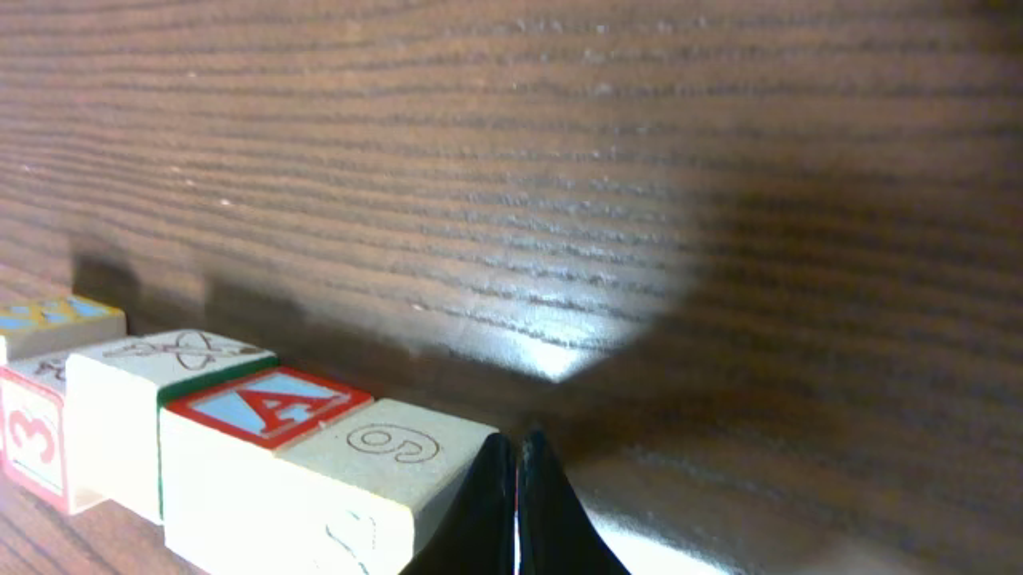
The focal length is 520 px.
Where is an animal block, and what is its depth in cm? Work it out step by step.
Location: (43, 468)
Edge pixels: (24, 359), (58, 508)
Span in the image = sqrt((58 - 24)**2 + (508 - 359)**2) = 153 px
True span ~ 3.8 cm
Depth = focal length * true span / span in the image = 520 * 3.8 / 153 = 12.9 cm
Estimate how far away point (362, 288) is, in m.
0.11
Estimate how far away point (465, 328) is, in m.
0.10
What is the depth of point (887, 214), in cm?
7.1
